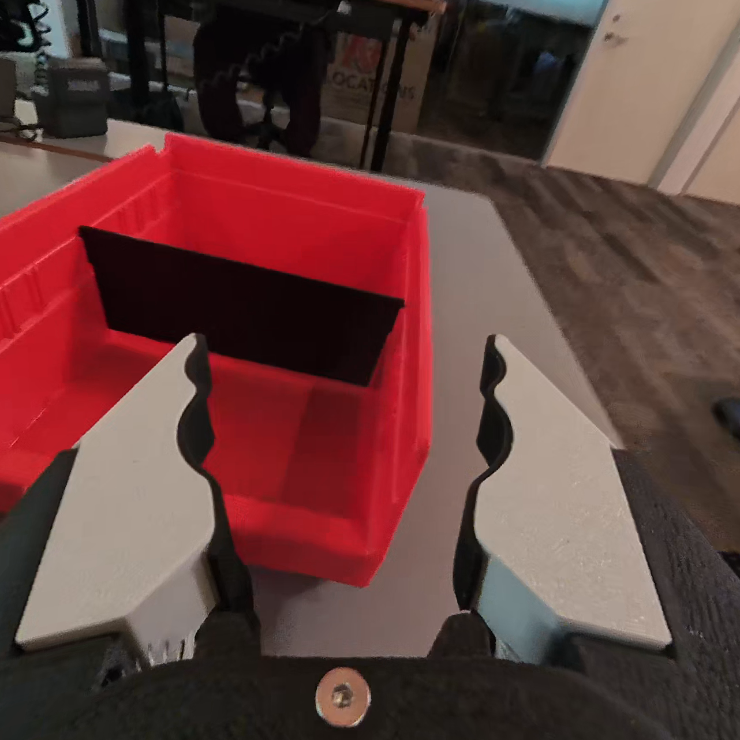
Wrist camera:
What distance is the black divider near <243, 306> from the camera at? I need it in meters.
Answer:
0.286 m
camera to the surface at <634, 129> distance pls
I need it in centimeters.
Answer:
374.6 cm
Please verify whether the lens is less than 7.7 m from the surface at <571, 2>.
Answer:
Yes
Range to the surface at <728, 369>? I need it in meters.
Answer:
1.868 m
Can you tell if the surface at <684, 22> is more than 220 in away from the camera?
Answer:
No
